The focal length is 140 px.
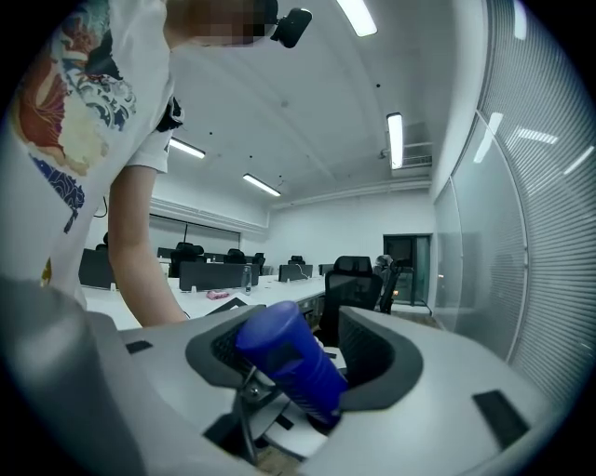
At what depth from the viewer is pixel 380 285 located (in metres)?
1.24
